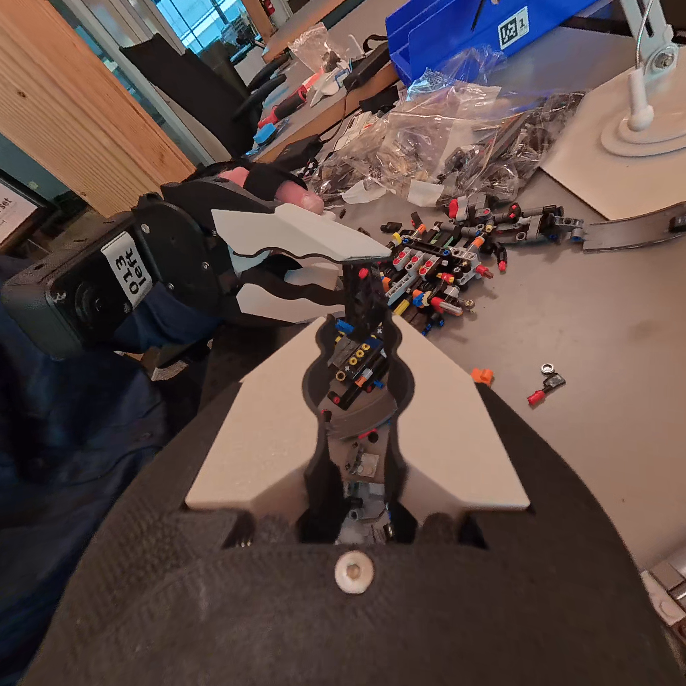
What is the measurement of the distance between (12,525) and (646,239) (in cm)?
55.5

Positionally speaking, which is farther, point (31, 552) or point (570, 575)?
point (31, 552)

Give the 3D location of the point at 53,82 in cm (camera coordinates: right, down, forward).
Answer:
(-48.1, -43.7, 57.6)

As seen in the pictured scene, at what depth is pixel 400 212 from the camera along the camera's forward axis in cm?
40.5

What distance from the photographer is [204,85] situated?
144.5cm

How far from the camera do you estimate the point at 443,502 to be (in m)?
0.063

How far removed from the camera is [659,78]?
28.5cm

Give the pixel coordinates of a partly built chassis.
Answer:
[452,263]

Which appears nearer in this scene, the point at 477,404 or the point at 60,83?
the point at 477,404

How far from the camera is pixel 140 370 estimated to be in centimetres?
46.3

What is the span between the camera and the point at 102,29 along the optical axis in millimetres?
3392

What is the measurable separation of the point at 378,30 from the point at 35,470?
4.196ft

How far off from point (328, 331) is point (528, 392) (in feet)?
0.517

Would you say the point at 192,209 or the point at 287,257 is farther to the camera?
the point at 287,257

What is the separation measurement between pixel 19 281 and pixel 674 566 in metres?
0.306

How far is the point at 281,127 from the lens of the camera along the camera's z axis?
83.5cm

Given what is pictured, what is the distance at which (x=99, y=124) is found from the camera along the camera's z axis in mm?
623

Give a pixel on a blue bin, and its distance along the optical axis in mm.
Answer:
(494, 17), 446 mm

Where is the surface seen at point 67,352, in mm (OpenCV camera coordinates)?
(-136, 5, 168)
